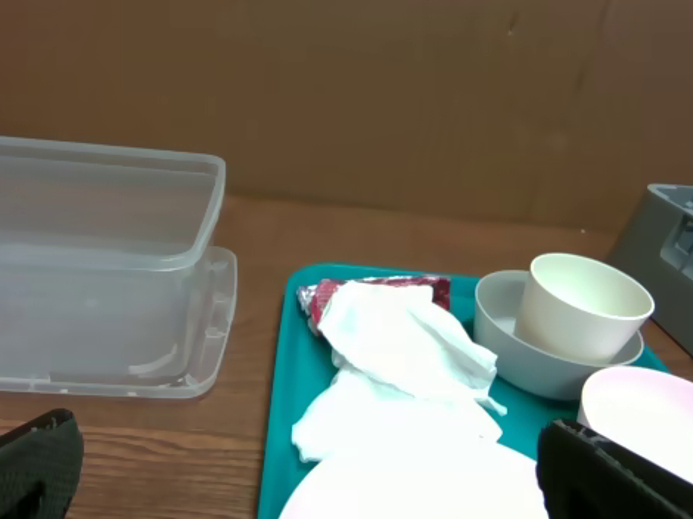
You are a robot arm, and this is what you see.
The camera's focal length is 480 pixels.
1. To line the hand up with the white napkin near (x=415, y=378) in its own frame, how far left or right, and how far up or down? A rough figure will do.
7 centimetres to the right and 13 centimetres down.
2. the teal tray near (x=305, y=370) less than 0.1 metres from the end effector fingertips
No.
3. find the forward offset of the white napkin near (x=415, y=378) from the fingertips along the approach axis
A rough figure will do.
18 centimetres.
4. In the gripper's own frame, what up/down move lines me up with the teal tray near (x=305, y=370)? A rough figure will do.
15 centimetres down.
